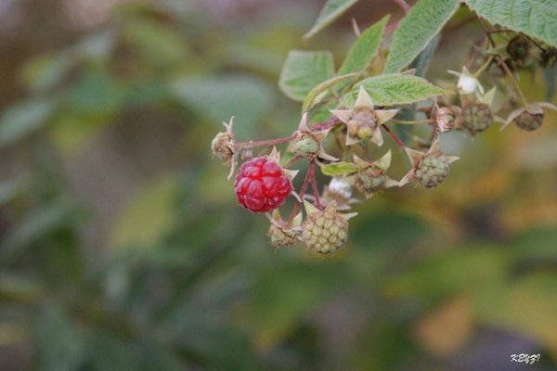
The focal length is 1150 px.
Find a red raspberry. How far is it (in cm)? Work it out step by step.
Location: (262, 185)
Opposite edges: (236, 178), (290, 192)
Span in pixels = sqrt((290 - 236)**2 + (192 - 178)**2) = 56 px
Physical span ~ 1.6 cm
Distance = focal length * physical span / span in pixels = 1150 * 1.6 / 56 = 32.9 cm
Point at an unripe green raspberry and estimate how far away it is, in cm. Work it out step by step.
Location: (325, 229)
Opposite edges: (320, 253), (330, 203)
Span in pixels = sqrt((330 - 320)**2 + (253 - 203)**2) = 51 px
Physical span ~ 1.4 cm
Distance = focal length * physical span / span in pixels = 1150 * 1.4 / 51 = 31.6 cm
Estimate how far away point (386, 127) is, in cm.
31.8
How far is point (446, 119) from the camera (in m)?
0.32
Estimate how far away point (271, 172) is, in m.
0.32
